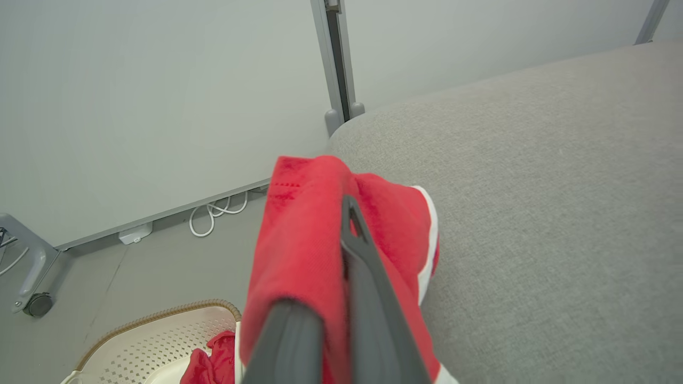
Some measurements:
Work out how far the point at column 598, row 193 is from the camera's viewpoint. (Unit: centimeters) Format: JSON Answer: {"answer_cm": 22.7}
Between the point at column 160, row 181 and the point at column 499, row 309, how far is it? (Unit: centimeters) Format: JSON Answer: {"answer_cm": 83.4}
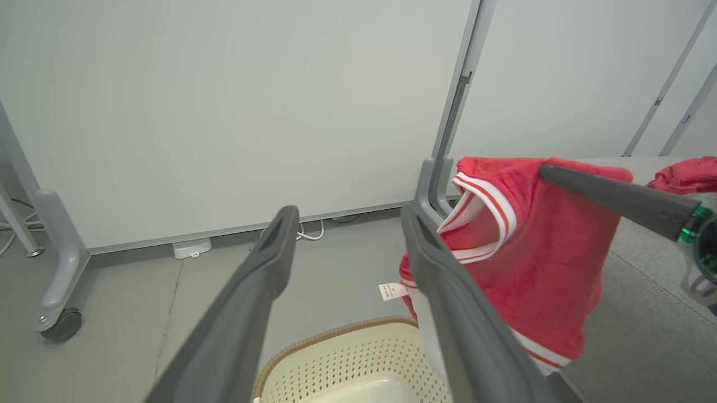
Work out how far the point at column 79, row 81 is from the camera's viewpoint. (Unit: centimeters) Format: JSON Answer: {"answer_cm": 46.3}
Between the point at column 464, row 39 and the point at column 265, row 151, how far is it? (Unit: centimeters) Format: JSON Answer: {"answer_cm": 59.0}
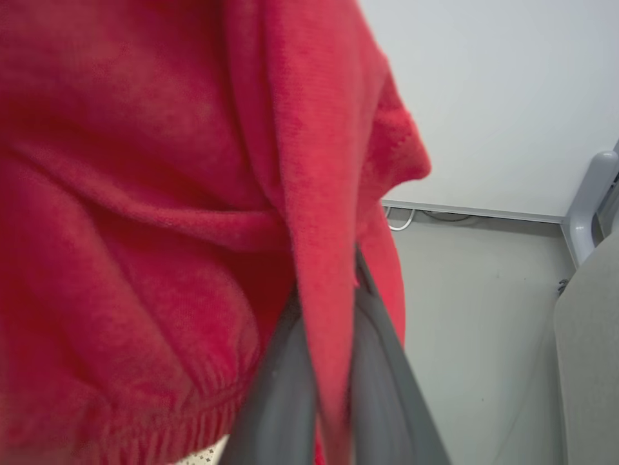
Work out how far the point at column 571, row 229 is from the camera's viewpoint. (Unit: centimeters) Format: JSON Answer: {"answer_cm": 59.7}
Between the point at column 428, row 209 and the point at column 551, row 420, how far is it? (Unit: centimeters) Format: JSON Answer: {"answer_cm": 45.5}
